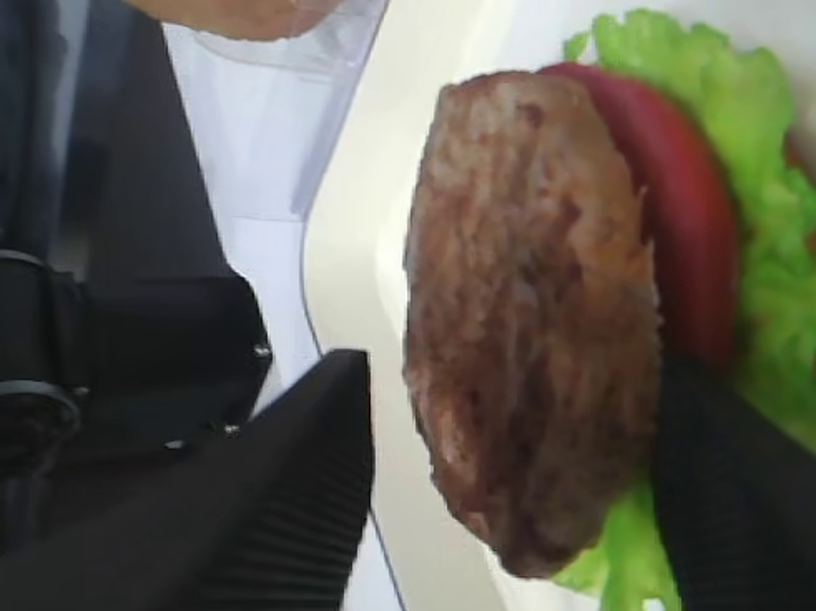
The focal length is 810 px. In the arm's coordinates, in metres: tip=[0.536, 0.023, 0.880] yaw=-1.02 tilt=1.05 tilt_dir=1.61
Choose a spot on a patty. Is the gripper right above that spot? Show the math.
Patty: pixel (529, 404)
Where the gripper would land: (542, 391)
Offset right in the picture ~ -0.004 m
Offset up in the picture ~ -0.002 m
Picture right, in the arm's axes = (cos(yaw), sin(yaw)) = (cos(-1.02), sin(-1.02)) = (0.523, -0.852)
Picture up, in the arm's axes = (-sin(yaw), cos(yaw)) = (0.852, 0.523)
Move = offset right * picture right + offset up * picture up = -0.004 * (0.523, -0.852) + (-0.002) * (0.852, 0.523) = (-0.004, 0.002) m
Goal = tip + move = (0.536, 0.023) + (-0.004, 0.002) = (0.532, 0.025) m
Distance to move = sqrt((-0.004)**2 + 0.002**2) = 0.004 m
Lined up (within 0.02 m)? 0.004 < 0.02, so yes
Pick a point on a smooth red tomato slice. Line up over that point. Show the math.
Smooth red tomato slice: pixel (687, 228)
Where the gripper would land: (542, 391)
Offset right in the picture ~ 0.008 m
Offset up in the picture ~ 0.025 m
Picture right, in the arm's axes = (cos(yaw), sin(yaw)) = (cos(-1.02), sin(-1.02)) = (0.523, -0.852)
Picture up, in the arm's axes = (-sin(yaw), cos(yaw)) = (0.852, 0.523)
Move = offset right * picture right + offset up * picture up = 0.008 * (0.523, -0.852) + 0.025 * (0.852, 0.523) = (0.025, 0.006) m
Goal = tip + move = (0.536, 0.023) + (0.025, 0.006) = (0.561, 0.029) m
Distance to move = sqrt(0.025**2 + 0.006**2) = 0.026 m
Lined up before moving (within 0.02 m)? 0.026 >= 0.02, so no
